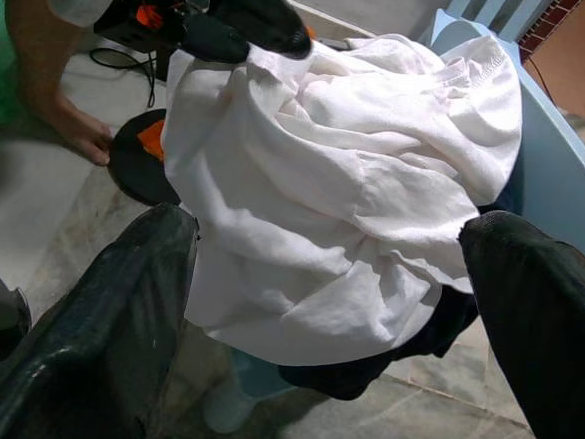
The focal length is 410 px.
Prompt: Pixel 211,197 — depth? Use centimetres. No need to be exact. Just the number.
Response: 27

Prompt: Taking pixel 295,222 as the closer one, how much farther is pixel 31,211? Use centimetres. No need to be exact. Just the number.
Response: 64

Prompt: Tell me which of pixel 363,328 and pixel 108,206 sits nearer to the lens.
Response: pixel 363,328

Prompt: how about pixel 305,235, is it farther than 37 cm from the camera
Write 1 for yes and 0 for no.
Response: 0

